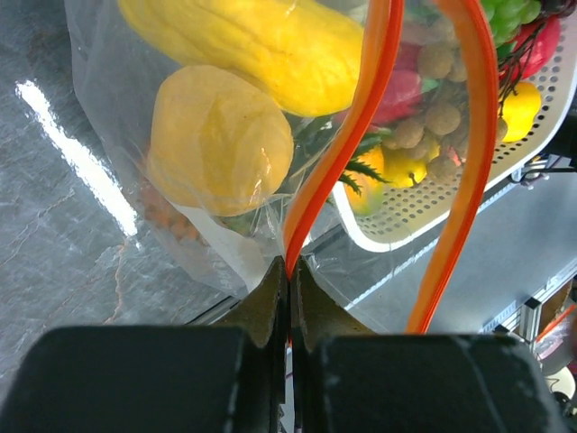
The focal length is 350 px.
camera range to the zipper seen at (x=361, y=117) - 108 millimetres
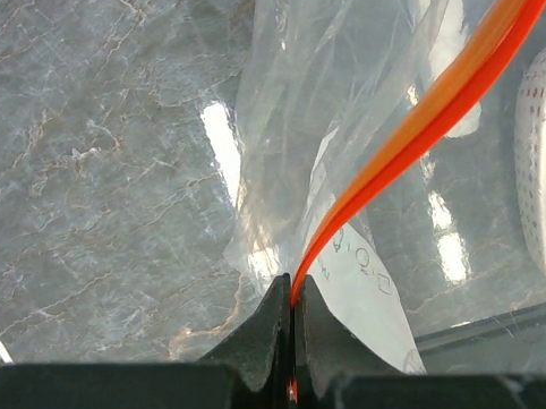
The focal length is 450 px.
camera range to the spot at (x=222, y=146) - 334 millimetres
